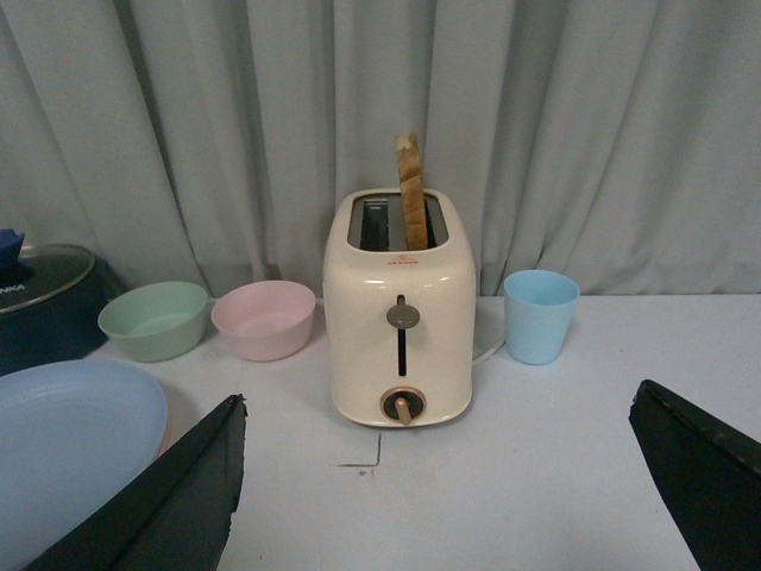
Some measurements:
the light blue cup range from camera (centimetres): 49
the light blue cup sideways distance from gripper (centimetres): right 14
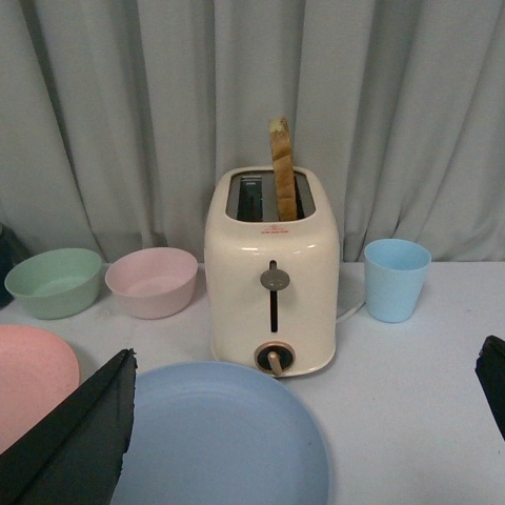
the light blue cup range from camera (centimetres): 49
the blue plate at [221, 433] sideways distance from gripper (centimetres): left 4
